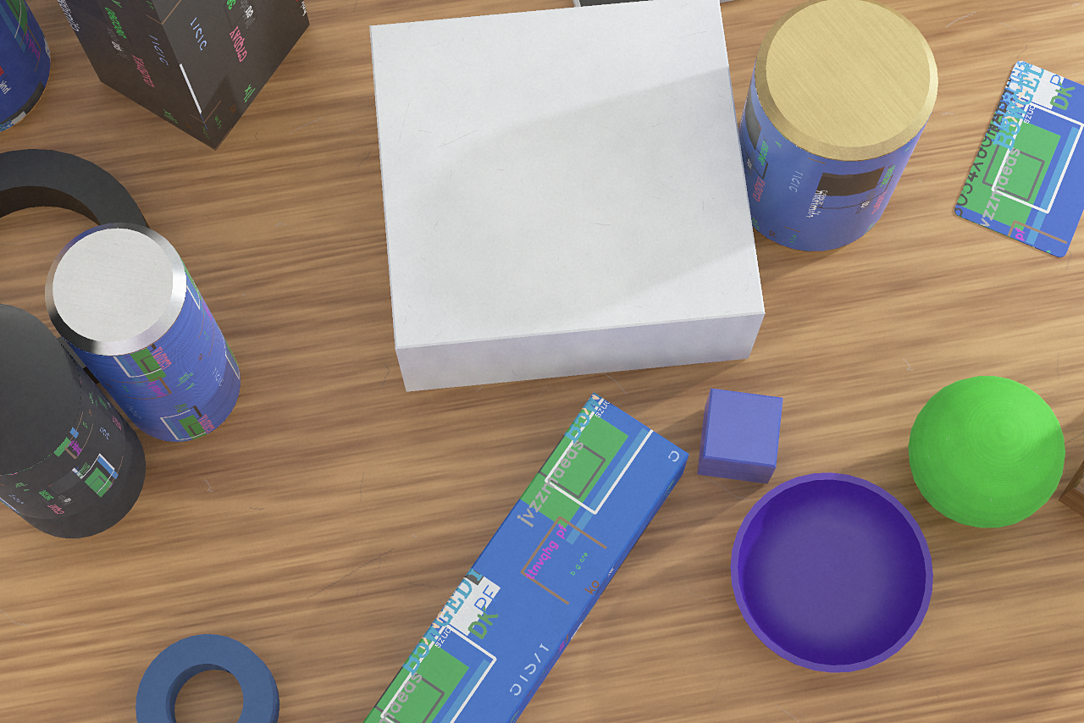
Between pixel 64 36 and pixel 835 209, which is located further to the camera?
pixel 64 36

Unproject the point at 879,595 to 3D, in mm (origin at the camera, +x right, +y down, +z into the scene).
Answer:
(144, 100, 758)

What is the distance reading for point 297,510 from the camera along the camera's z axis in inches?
30.50

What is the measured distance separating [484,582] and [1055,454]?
0.784 ft

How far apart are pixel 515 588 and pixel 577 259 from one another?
139 mm

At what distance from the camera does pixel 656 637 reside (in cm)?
75.8

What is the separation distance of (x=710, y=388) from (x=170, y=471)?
0.240 m

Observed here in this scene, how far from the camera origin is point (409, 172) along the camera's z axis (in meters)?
0.753

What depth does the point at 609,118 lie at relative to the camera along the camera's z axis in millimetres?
761

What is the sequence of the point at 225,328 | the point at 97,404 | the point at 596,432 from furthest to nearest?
the point at 225,328, the point at 596,432, the point at 97,404

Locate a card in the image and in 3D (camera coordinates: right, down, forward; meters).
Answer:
(1031,162), at (0.226, -0.092, 0.823)

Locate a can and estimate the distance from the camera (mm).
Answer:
(143, 330), 658 mm

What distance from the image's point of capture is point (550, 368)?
2.555 ft

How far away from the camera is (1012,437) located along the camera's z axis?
2.357ft

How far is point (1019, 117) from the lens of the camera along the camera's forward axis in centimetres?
83.0

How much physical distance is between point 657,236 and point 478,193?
0.254 feet

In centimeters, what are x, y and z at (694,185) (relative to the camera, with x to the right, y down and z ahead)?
(6.4, -7.4, 75.1)

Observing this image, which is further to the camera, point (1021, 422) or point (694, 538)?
point (694, 538)

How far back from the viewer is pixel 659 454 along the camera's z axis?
0.744m
